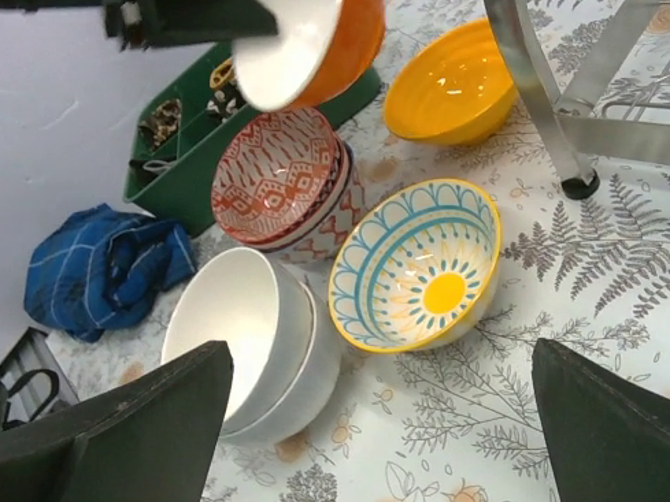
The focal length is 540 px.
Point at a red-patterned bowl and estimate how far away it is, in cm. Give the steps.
Pixel: (273, 171)
Edge pixels: (221, 226), (326, 120)
Size in pixels = √((326 - 221)² + (226 - 120)²) = 149 px
Real size ≈ 11.6 cm
Depth = focal length × real size / size in pixels = 540 × 11.6 / 149 = 42.0 cm
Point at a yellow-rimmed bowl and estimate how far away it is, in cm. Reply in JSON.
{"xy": [414, 274], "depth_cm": 38.0}
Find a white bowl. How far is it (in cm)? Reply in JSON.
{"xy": [243, 301], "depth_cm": 36.8}
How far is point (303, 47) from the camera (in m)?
0.338
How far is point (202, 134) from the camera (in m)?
0.642
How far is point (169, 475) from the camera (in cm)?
10.7
